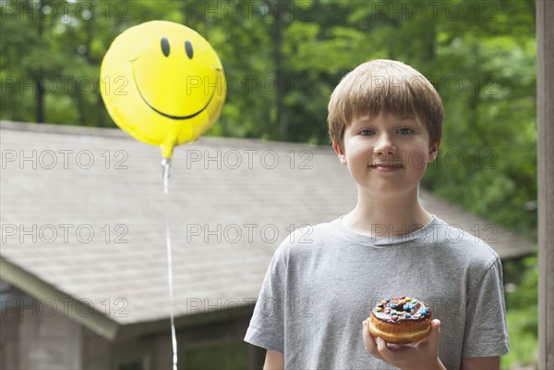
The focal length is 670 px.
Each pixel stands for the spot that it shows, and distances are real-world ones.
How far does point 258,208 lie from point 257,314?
19.9 feet

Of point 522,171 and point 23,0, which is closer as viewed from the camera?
point 522,171

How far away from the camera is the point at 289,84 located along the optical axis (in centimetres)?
1628

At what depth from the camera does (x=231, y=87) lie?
50.2ft

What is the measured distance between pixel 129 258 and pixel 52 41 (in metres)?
10.5

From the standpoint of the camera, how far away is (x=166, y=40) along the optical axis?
7.88 feet

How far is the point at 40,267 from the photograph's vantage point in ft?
14.6

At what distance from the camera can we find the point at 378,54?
32.4 feet

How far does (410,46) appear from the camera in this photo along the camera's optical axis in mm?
8461

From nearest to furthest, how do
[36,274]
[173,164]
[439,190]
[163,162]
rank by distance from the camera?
[163,162], [36,274], [173,164], [439,190]

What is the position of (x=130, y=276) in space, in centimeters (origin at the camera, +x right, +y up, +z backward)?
(-109, -68, -502)

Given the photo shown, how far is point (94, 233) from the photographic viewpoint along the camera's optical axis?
5523 mm

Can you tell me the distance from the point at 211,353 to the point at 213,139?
421 cm

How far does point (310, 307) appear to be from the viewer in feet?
4.73

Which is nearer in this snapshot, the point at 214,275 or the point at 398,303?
the point at 398,303

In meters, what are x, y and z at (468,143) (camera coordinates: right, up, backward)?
(3.13, 0.67, -11.01)

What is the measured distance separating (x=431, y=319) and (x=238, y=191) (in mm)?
6587

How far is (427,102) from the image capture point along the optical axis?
4.63ft

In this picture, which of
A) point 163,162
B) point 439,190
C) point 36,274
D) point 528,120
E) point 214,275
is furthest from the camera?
point 439,190

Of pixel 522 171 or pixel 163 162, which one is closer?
pixel 163 162

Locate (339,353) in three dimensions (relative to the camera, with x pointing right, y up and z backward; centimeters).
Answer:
(13, -35, -141)

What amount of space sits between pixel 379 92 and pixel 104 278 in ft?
12.4

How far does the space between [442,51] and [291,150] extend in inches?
138
